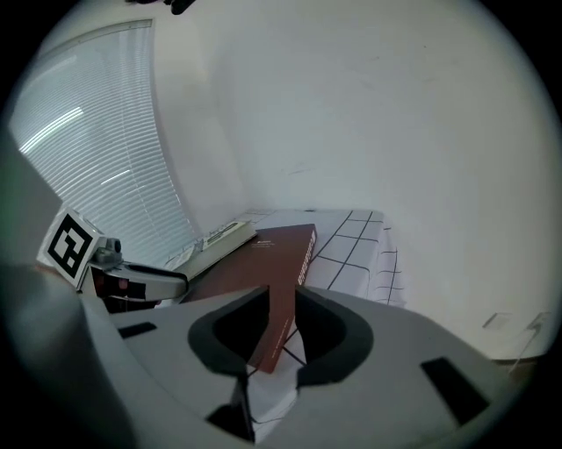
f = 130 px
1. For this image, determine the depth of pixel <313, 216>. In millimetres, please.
372
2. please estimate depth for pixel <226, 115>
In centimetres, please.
48.2
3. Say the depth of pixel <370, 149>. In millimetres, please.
230
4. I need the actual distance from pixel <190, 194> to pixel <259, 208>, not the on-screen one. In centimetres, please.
32.7
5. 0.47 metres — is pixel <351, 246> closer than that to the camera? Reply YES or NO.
YES
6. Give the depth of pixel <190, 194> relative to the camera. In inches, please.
20.1
